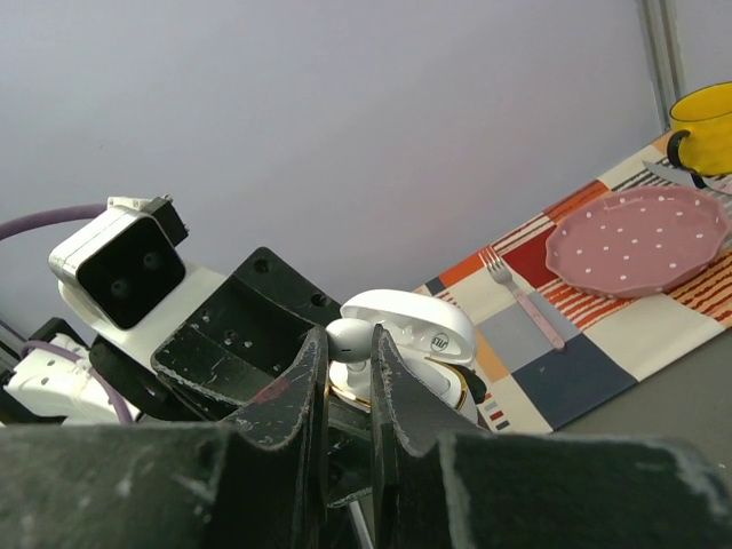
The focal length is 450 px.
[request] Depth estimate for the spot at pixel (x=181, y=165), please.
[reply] The camera is 0.569 m from the spot at pixel (x=181, y=165).
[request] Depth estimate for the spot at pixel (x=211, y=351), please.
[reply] The camera is 0.184 m from the spot at pixel (x=211, y=351).
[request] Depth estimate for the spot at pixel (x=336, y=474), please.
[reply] The camera is 0.180 m from the spot at pixel (x=336, y=474).
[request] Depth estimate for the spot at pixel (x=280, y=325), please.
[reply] The camera is 0.213 m from the spot at pixel (x=280, y=325).
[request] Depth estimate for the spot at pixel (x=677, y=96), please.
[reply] The camera is 0.716 m from the spot at pixel (x=677, y=96).
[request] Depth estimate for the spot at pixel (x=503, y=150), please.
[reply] The camera is 0.681 m from the spot at pixel (x=503, y=150).
